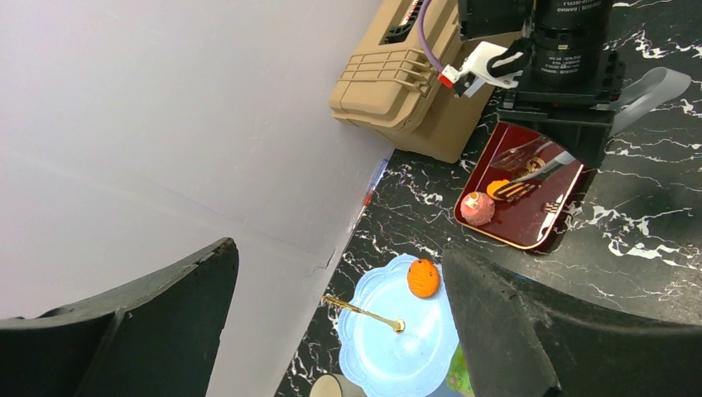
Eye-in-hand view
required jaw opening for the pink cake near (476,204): 5 cm
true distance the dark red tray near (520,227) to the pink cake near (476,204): 7 cm
